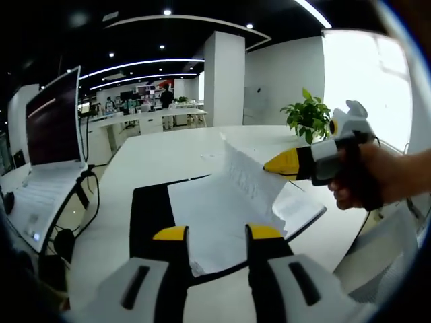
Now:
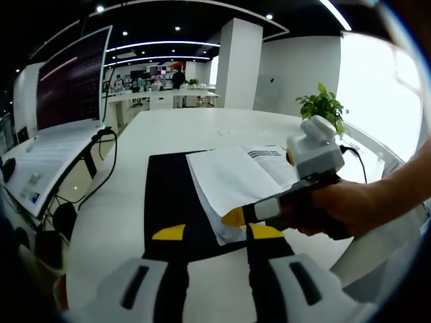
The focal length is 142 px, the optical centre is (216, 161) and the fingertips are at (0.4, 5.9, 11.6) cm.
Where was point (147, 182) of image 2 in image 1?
[132, 215]
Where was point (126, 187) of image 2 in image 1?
[114, 221]
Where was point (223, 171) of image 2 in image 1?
[206, 203]
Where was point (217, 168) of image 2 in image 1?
[198, 200]
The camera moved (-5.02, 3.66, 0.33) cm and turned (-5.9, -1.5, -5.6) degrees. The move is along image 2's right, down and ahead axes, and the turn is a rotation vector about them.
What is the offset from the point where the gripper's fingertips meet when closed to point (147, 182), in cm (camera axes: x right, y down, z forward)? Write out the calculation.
Match in image 1: (132, 215)
Lens distortion: too large to triangulate
Depth ≈ 30.3 cm
Right of the camera ≈ -16.2 cm
Down from the camera ≈ 4.9 cm
Offset = (right, down, depth) - fingertips = (-16.2, 4.9, 30.3) - (0.4, 5.9, 11.6) = (-16.6, -1.0, 18.7) cm
Is that point where the fingertips would close? no
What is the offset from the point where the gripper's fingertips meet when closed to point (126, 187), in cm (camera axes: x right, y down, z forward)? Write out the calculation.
Match in image 1: (114, 221)
Lens distortion: too large to triangulate
Depth ≈ 27.7 cm
Right of the camera ≈ -20.8 cm
Down from the camera ≈ 6.0 cm
Offset = (right, down, depth) - fingertips = (-20.8, 6.0, 27.7) - (0.4, 5.9, 11.6) = (-21.2, 0.1, 16.1) cm
Is that point where the fingertips would close? no
